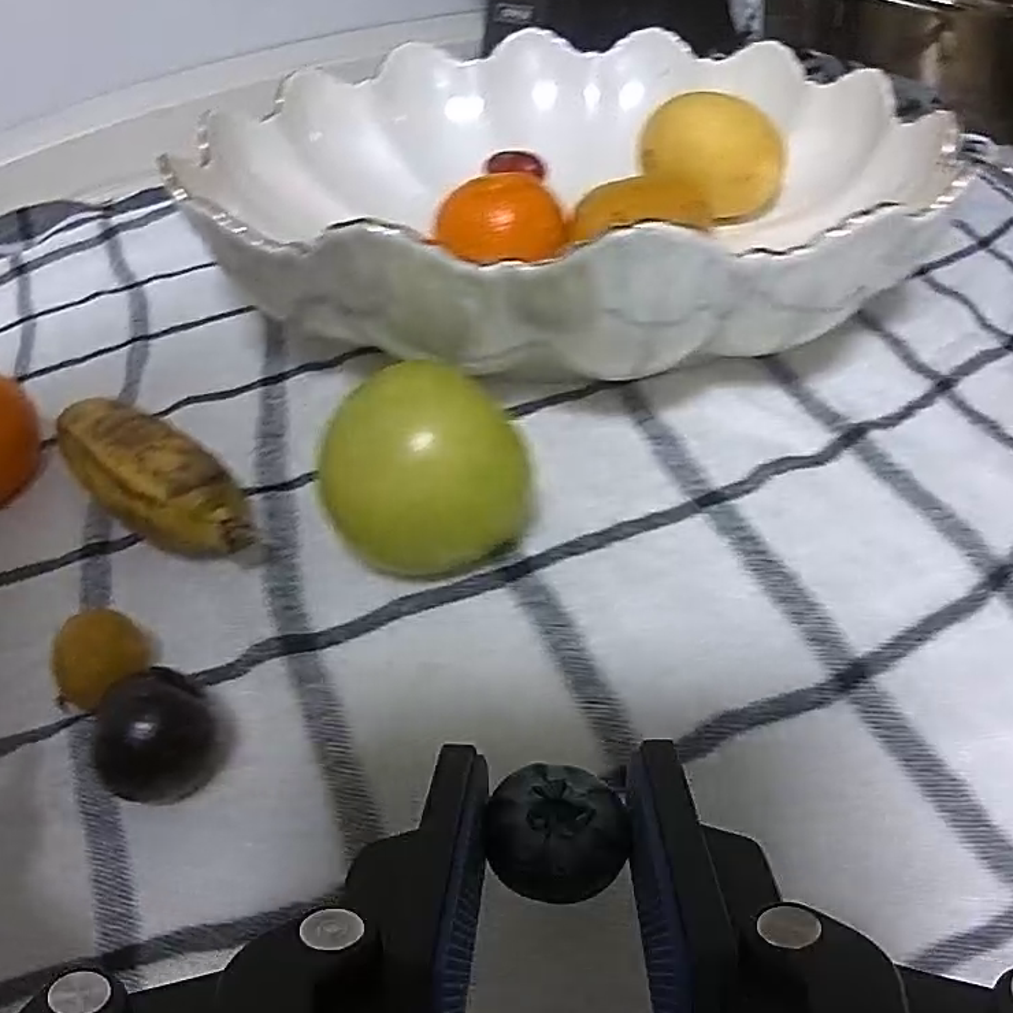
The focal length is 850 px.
- If the small yellow fruit located at (100, 652) is to end up where the green apple located at (423, 466) is now, must it go right or left in the camera view?
- Right.
- If the only one of the blueberry located at (553, 826) and the spotted banana located at (152, 477) left unmoved is the one nearest the lens, is the spotted banana located at (152, 477) left unmoved?
- No.
- If I exchange the positions of the green apple located at (423, 466) and the spotted banana located at (152, 477), which way does the spotted banana located at (152, 477) travel in this photo, left or right?
- Right.
- If I add a logo on one half, which half keeps it off the small yellow fruit located at (100, 652), left or right?
- Right.
- In the camera image, which way should you not move to go from the spotted banana located at (152, 477) toward the blueberry located at (553, 826), right or left?
- Left.
- Viewing this photo on a small screen that starts at the top and scrolls down, which of the blueberry located at (553, 826) or the small yellow fruit located at (100, 652) comes into view first?
- The small yellow fruit.
